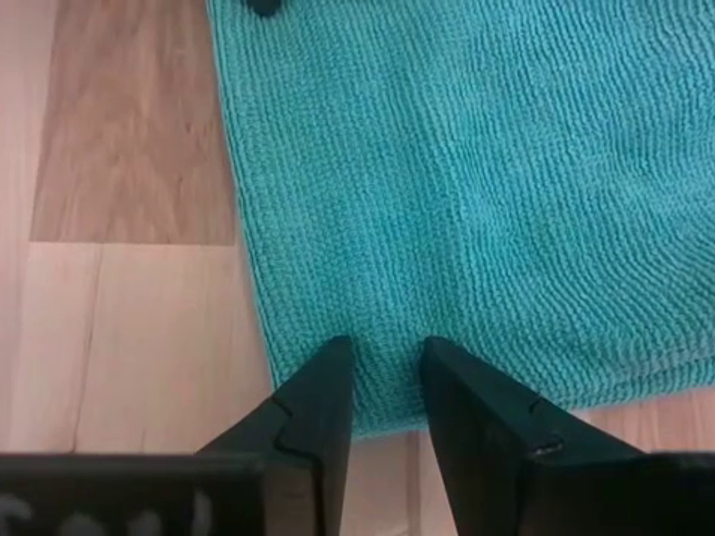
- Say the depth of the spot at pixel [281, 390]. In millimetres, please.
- roughly 77 mm
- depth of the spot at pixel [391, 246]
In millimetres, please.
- roughly 116 mm
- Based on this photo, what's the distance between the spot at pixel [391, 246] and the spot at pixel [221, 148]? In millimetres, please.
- roughly 48 mm
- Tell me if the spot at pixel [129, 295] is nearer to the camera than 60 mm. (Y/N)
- N
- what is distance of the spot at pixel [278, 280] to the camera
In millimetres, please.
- roughly 110 mm
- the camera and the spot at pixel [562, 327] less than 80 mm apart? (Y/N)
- N
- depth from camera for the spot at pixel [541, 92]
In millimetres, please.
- roughly 129 mm
